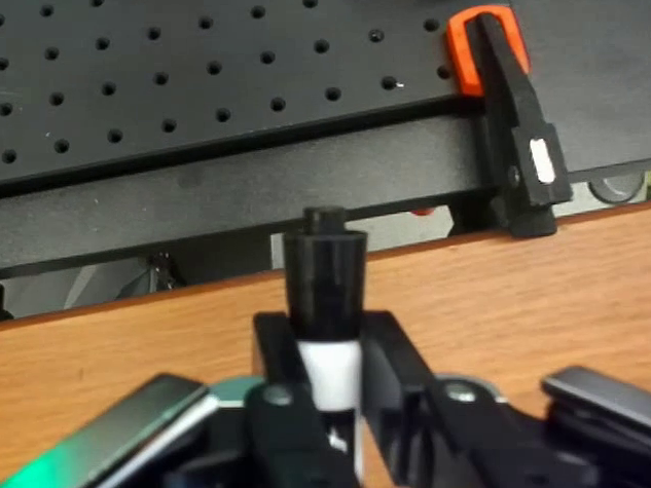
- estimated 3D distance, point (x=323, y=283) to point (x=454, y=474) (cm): 6
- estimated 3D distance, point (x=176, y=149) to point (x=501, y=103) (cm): 14
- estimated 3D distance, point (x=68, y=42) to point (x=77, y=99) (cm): 3
